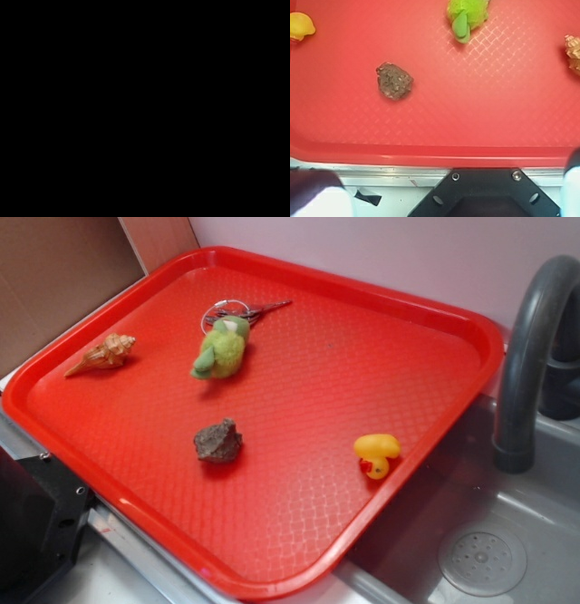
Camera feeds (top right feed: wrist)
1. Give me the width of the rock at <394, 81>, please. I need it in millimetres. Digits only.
38
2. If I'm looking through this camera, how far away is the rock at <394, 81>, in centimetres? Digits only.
27.5
